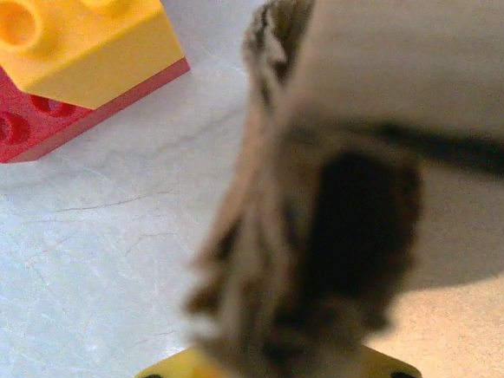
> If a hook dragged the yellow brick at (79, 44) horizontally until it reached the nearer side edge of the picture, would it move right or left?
Left.
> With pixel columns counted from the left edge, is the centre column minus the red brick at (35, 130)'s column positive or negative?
Positive.
